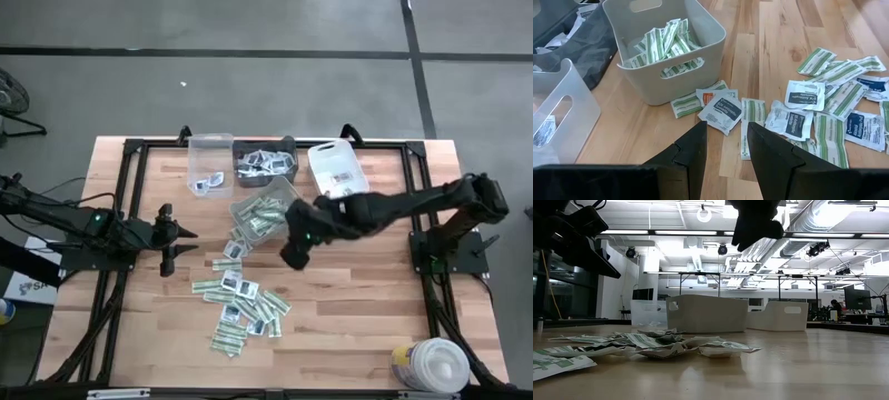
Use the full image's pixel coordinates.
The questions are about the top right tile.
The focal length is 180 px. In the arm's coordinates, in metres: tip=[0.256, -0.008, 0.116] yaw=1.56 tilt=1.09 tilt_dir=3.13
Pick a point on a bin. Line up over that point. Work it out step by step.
Bin: pixel (666, 50)
Where the gripper would land: (722, 190)
Gap right in the picture ~ -0.081 m
Gap up in the picture ~ 0.190 m
Picture right, in the arm's axes = (cos(yaw), sin(yaw)) = (cos(1.56), sin(1.56)) = (0.011, 1.000)
Picture up, in the arm's axes = (-sin(yaw), cos(yaw)) = (-1.000, 0.011)
Move = gap right * picture right + gap up * picture up = -0.081 * (0.011, 1.000) + 0.190 * (-1.000, 0.011) = (-0.191, -0.079) m
Goal = tip + move = (0.256, -0.008) + (-0.191, -0.079) = (0.065, -0.087) m
Distance to move = sqrt((-0.191)**2 + (-0.079)**2) = 0.207 m
Lined up already (within 0.02 m)? 0.207 >= 0.02, so no
